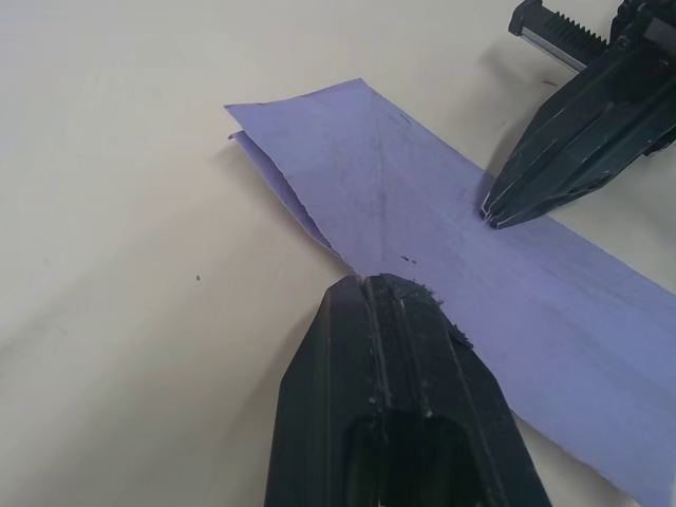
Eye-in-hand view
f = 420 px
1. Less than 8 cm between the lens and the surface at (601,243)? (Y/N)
N
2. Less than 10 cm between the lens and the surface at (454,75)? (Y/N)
N
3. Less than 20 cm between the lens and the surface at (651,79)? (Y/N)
Y
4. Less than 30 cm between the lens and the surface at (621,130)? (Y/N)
Y
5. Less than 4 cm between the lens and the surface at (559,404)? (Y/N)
N
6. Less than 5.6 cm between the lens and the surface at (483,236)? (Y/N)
N
